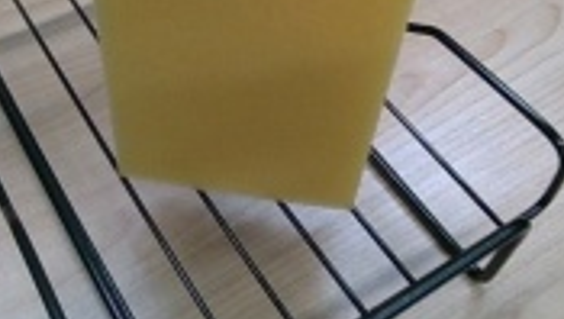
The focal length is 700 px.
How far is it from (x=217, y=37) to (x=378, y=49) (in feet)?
0.117

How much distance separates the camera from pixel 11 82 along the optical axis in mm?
264

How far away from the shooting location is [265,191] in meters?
0.201

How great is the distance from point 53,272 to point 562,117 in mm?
201

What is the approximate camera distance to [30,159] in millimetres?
243

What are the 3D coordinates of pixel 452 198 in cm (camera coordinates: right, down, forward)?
(6.0, 1.3, 25.6)

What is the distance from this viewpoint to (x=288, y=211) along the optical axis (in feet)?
0.801

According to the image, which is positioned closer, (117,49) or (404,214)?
(117,49)

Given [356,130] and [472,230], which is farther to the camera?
[472,230]

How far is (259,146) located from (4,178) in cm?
10.9

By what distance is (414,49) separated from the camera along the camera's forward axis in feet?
0.970

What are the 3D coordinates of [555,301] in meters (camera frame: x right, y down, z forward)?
(0.089, 0.046, 0.238)

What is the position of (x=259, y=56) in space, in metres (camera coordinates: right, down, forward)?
(-0.005, -0.023, 0.157)

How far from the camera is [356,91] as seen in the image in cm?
16.4

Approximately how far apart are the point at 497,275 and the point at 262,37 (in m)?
0.133

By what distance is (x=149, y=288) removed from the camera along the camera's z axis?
22.5cm

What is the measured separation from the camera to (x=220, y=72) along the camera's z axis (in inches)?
6.39

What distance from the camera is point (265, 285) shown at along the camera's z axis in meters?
0.227

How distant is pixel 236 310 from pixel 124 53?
0.326ft

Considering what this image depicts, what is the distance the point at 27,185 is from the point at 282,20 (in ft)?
0.440
